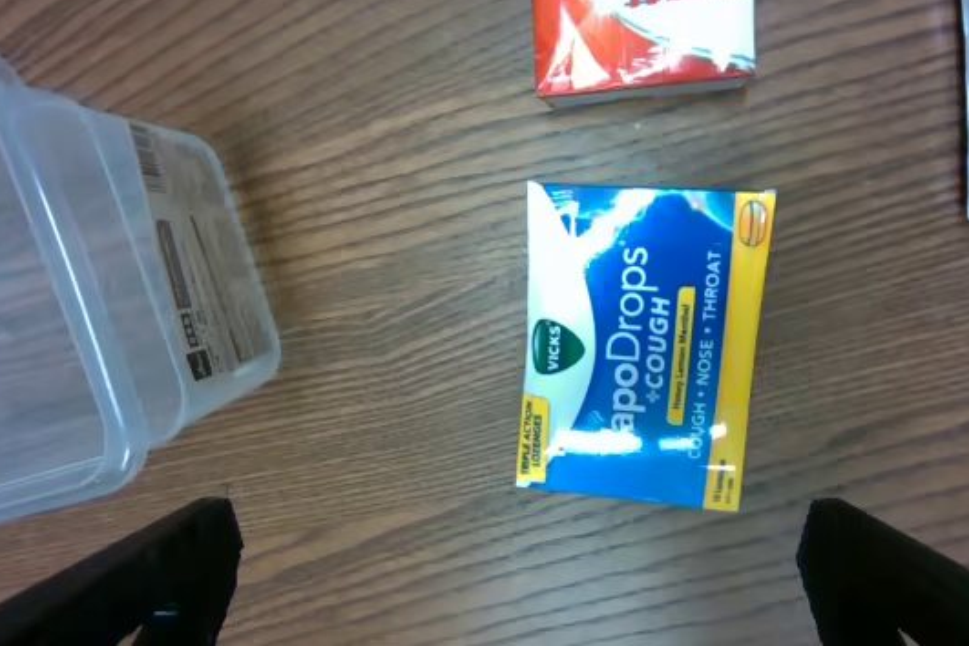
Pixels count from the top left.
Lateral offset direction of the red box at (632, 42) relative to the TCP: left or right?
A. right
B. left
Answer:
A. right
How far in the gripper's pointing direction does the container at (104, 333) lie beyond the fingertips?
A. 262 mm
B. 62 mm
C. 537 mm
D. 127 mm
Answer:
B. 62 mm
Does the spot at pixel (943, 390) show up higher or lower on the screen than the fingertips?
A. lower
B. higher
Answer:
B. higher
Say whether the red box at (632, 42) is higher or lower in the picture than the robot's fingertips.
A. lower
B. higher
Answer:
B. higher
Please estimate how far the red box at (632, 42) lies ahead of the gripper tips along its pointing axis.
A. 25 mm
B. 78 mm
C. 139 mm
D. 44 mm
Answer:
C. 139 mm
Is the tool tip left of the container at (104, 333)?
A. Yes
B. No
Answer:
B. No
